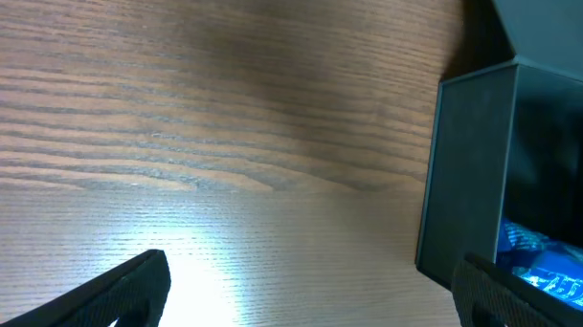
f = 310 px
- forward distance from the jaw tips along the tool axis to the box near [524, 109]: 24.3 cm.
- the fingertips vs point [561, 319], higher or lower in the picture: Higher.
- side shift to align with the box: Right: 22.7 cm.
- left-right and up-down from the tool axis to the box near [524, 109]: Right: 22.7 cm; down: 2.6 cm.
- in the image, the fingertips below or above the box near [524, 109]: Below.
